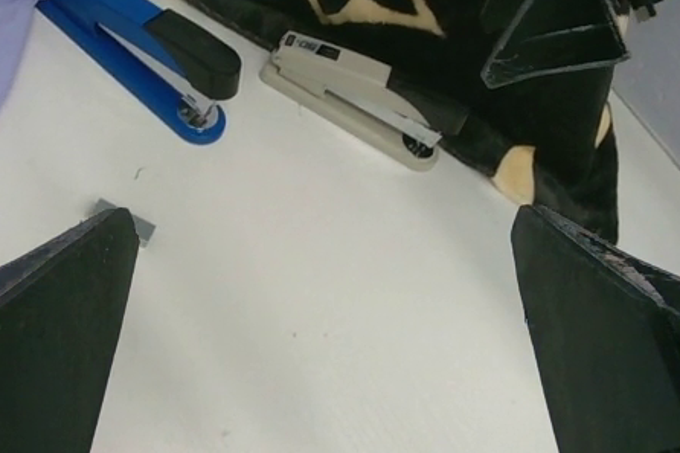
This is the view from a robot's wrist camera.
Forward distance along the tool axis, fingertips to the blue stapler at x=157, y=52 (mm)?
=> approximately 218 millimetres
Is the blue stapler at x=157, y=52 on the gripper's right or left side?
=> left
